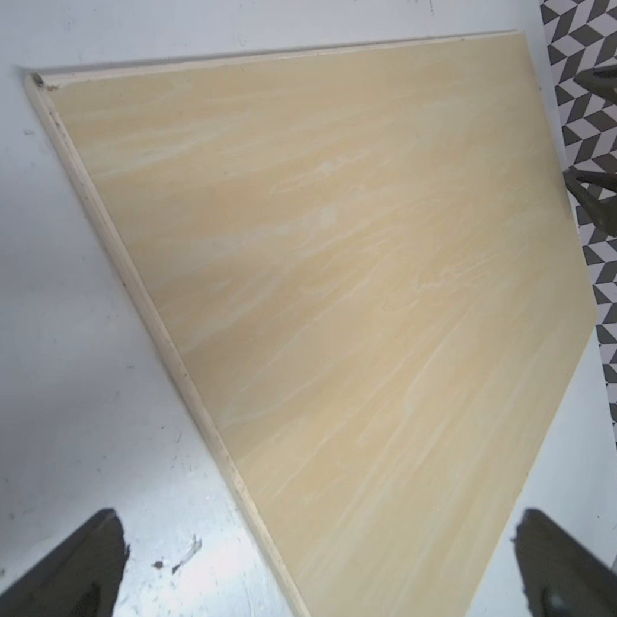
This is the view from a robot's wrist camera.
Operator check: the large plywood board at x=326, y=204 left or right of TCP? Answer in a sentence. The large plywood board at x=326, y=204 lies to the gripper's right.
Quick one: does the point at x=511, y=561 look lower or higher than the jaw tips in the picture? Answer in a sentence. The point at x=511, y=561 is lower in the picture.
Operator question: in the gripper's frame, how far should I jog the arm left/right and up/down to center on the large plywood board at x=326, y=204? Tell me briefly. Move 0.8 in right and 1.2 in up.
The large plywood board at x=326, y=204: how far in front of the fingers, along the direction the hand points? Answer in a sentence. For the fingertips to be even with the large plywood board at x=326, y=204, the arm must advance 5.6 in.
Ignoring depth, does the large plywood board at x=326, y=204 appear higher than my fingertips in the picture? Yes.
